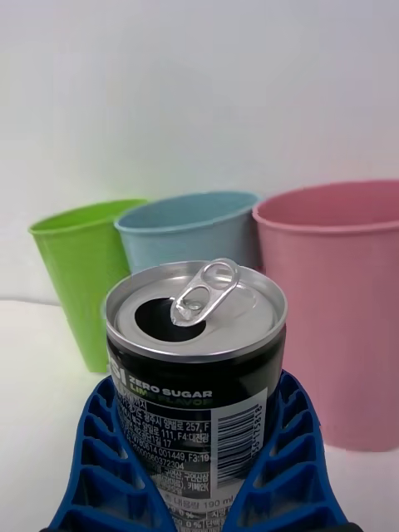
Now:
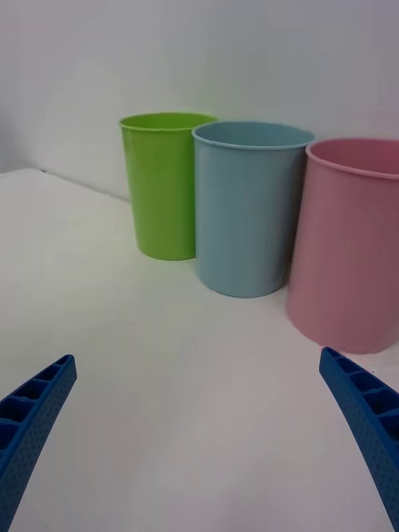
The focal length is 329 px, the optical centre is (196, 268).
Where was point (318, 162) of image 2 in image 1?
[273, 227]
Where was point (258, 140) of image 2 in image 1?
[195, 214]
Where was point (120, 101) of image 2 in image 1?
[38, 203]
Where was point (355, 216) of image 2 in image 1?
[339, 284]
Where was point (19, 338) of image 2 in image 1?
out of view
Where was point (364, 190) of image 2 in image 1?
[342, 250]
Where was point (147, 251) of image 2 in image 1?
[97, 368]
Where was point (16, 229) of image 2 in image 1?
out of view
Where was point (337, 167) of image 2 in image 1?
[300, 229]
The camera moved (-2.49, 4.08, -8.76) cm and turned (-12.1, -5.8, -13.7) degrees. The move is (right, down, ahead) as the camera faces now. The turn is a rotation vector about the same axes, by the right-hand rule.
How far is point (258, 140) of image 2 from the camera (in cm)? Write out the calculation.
In image 1: (195, 214)
Lens distortion: small
Without the rotation = (195, 214) rotated by (12.1, 5.8, 13.7) degrees = (252, 144)
Shift in x = 252 − 258 = -6 px, too small to triangulate
Depth by eye ≈ 50.0 cm
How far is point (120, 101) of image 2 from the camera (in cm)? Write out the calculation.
In image 1: (38, 203)
Lens distortion: small
Without the rotation = (38, 203) rotated by (12.1, 5.8, 13.7) degrees = (95, 97)
Shift in x = 95 − 120 = -25 px
Pixels from centre = 95 − 196 = -101 px
Depth = (focal length × move right − pixels from centre × move ahead) ÷ shift = (329 × (-2.49) − (-101) × (-8.76)) ÷ (-25) = (-819.21 − 884.76) ÷ (-25) = -1703.97 ÷ (-25) = 68.2 cm
